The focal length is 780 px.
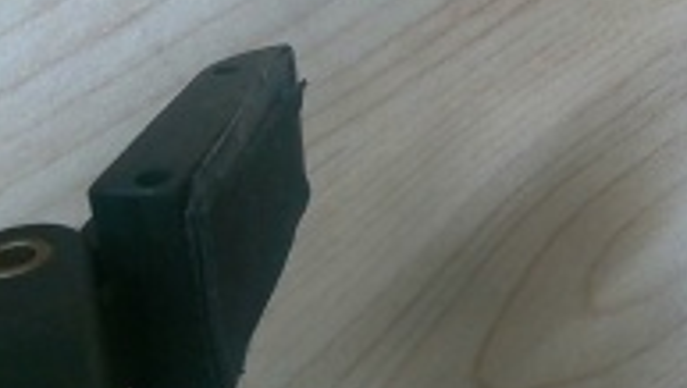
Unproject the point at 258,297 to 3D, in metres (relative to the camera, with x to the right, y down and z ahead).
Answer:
(-0.009, 0.011, 0.092)

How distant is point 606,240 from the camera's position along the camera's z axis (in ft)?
0.417

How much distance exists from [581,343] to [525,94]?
4.3cm

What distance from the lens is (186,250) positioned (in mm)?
78

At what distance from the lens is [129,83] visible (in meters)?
0.138

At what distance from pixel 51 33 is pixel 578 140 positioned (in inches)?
3.60

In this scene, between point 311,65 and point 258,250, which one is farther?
point 311,65

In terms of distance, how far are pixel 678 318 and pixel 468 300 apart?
0.036 meters

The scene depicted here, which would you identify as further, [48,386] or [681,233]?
[681,233]

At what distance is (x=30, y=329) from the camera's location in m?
0.071

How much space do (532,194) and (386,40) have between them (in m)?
0.036

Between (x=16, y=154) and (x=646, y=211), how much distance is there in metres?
0.106

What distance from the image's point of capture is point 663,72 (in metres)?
0.126

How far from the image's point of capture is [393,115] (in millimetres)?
132

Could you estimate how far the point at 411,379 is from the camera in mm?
131

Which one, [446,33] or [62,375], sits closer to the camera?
[62,375]

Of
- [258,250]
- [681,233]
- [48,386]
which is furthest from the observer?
[681,233]

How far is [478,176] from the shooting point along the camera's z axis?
0.130 meters

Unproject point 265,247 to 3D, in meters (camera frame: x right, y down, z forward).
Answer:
(-0.009, 0.006, 0.095)

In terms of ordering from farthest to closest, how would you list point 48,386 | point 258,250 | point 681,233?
point 681,233 → point 258,250 → point 48,386

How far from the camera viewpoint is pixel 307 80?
0.134m

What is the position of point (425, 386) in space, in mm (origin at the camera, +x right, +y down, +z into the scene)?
(14, 32, 130)

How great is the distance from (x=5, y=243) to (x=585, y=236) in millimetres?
86
